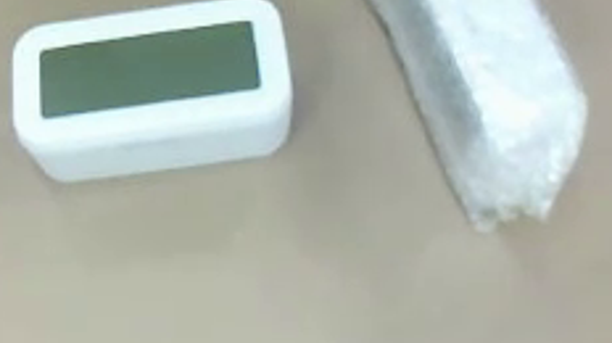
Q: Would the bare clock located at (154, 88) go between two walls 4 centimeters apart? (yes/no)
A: No.
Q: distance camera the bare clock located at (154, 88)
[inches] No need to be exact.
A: Around 16 inches.
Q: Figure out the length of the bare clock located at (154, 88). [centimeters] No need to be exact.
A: Around 12 centimeters.
